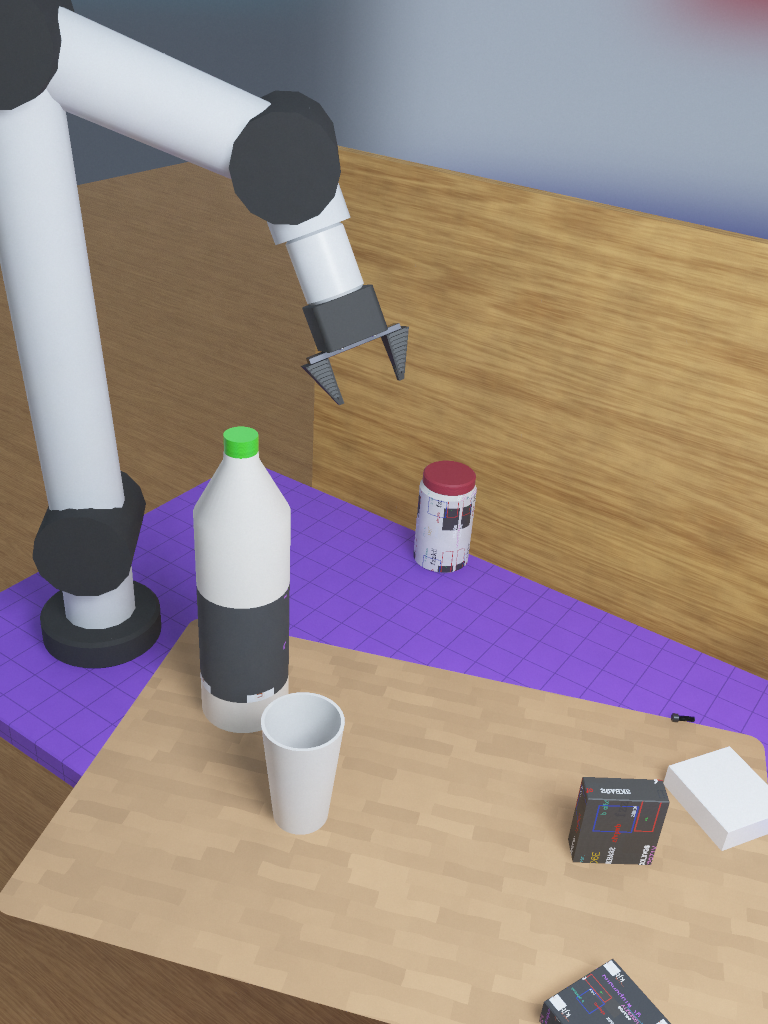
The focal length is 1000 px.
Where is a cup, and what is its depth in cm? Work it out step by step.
Location: (302, 768)
Endpoints: (283, 829), (308, 693)
Size in the image = √((308 − 283)² + (829 − 693)²) = 138 px
Physical size ≈ 12.5 cm
Depth = focal length × physical size ÷ size in the image = 1000 × 12.5 ÷ 138 = 90.6 cm
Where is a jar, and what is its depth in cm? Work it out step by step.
Location: (445, 516)
Endpoints: (439, 572), (450, 461)
Size in the image = √((450 − 439)² + (572 − 461)²) = 112 px
Physical size ≈ 13.8 cm
Depth = focal length × physical size ÷ size in the image = 1000 × 13.8 ÷ 112 = 123.2 cm
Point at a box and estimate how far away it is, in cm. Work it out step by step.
Location: (617, 820)
Endpoints: (572, 819), (663, 822)
Size in the image = √((663 − 572)² + (822 − 819)²) = 91 px
Physical size ≈ 7.7 cm
Depth = focal length × physical size ÷ size in the image = 1000 × 7.7 ÷ 91 = 84.6 cm
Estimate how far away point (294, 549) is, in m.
1.278
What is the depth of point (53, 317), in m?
0.883
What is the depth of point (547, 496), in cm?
140.0
